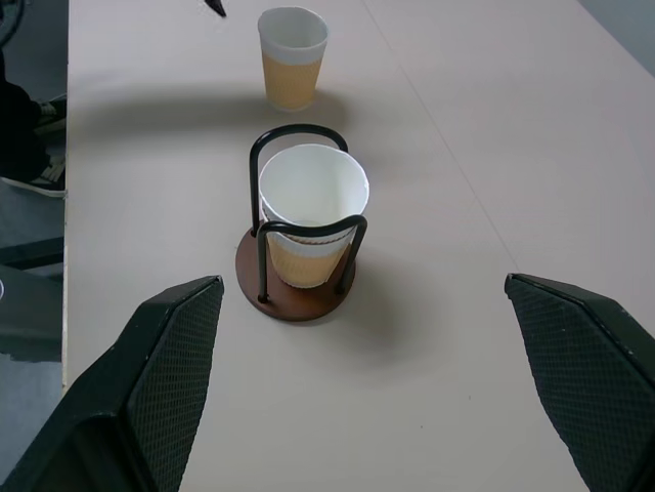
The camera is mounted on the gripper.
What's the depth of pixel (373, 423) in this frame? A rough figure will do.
about 29cm

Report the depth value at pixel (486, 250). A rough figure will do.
about 38cm

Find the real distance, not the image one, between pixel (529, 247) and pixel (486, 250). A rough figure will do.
about 5cm

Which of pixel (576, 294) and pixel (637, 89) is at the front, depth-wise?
pixel (576, 294)

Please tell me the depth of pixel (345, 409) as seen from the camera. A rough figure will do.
about 30cm

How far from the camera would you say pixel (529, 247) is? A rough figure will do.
about 39cm

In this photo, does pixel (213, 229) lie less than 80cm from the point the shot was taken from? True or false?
true

